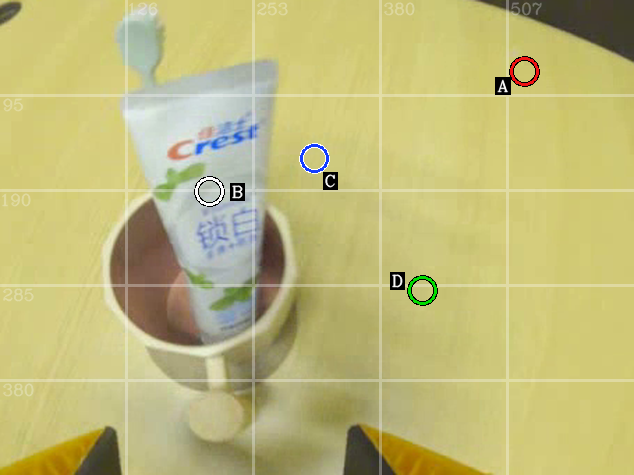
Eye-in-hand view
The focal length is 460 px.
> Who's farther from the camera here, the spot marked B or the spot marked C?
The spot marked C
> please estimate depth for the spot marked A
15.3 inches
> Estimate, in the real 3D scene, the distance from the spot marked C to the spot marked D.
5.2 inches
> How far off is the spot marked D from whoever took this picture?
11.7 inches
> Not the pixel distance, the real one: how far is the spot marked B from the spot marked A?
15.1 inches
